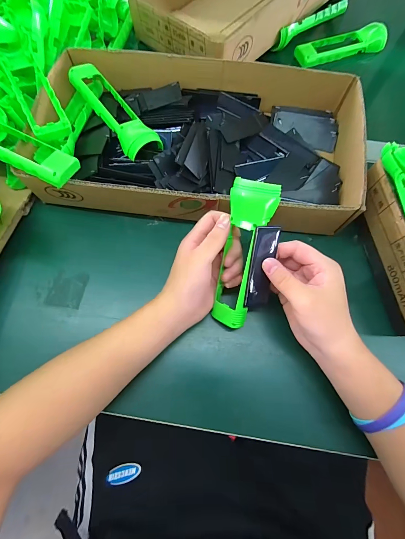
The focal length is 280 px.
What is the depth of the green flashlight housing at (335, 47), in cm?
49.0
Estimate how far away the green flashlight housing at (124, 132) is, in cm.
36.9
